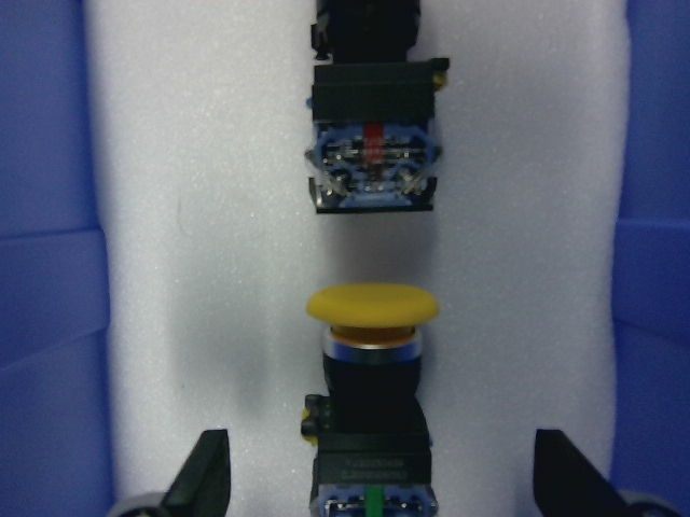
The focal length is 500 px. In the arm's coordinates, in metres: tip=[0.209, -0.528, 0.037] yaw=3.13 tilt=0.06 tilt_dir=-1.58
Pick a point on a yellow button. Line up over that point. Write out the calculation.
Yellow button: at (364, 306)
Spot straight below the gripper: (386, 439)
Gap right in the picture ≈ -0.006 m
Gap up in the picture ≈ 0.045 m
Picture right, in the arm's axes = (cos(yaw), sin(yaw)) = (cos(3.13), sin(3.13)) = (-1.000, 0.012)
Picture up, in the arm's axes = (-sin(yaw), cos(yaw)) = (-0.012, -1.000)
Move = gap right × picture right + gap up × picture up = -0.006 × (-1.000, 0.012) + 0.045 × (-0.012, -1.000) = (0.005, -0.045) m
Goal = tip + move = (0.209, -0.528) + (0.005, -0.045) = (0.214, -0.573) m
Distance to move = √(0.005² + (-0.045)²) = 0.045 m
Lined up already (within 0.02 m)? 0.045 ≥ 0.02, so no
